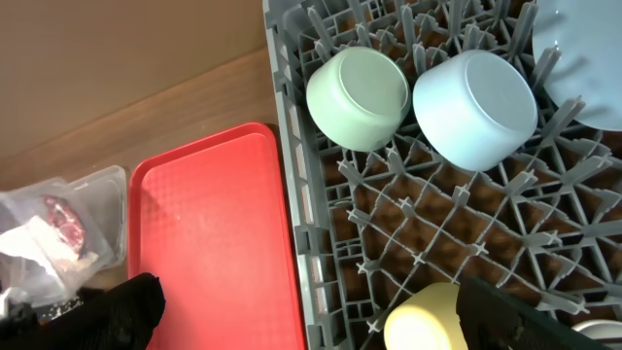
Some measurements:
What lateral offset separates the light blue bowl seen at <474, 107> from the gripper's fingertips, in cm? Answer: Right: 14 centimeters.
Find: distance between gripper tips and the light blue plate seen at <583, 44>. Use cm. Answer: About 36 centimeters.
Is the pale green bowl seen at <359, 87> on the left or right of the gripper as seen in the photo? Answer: Right.
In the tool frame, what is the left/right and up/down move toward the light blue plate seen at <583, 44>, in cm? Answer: Right: 26 centimeters, up: 6 centimeters.
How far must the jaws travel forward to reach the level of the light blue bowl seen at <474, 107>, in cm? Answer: About 19 centimeters.
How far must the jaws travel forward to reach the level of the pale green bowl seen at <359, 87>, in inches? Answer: About 10 inches.
